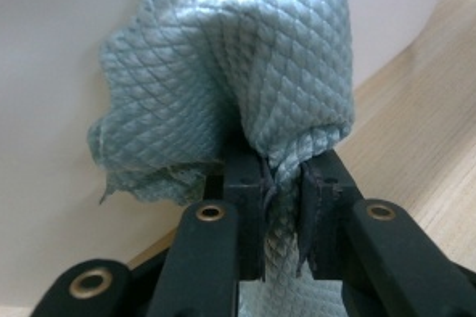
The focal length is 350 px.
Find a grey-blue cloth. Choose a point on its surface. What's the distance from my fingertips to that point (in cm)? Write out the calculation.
Where the fingertips would meet: at (275, 155), depth ≈ 11.4 cm
Grey-blue cloth: at (225, 61), depth ≈ 8.0 cm
Forward = object depth - fingertip depth = 8.0 - 11.4 = -3.4 cm
Right of the fingertips ≈ -1.4 cm
Down from the fingertips ≈ -2.3 cm
Total distance = √(forward² + right² + down²) = √((-3.4)² + (-1.4)² + (-2.3)²) = 4.3 cm
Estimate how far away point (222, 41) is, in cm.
7.6
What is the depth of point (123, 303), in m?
0.054
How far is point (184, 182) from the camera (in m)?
0.099
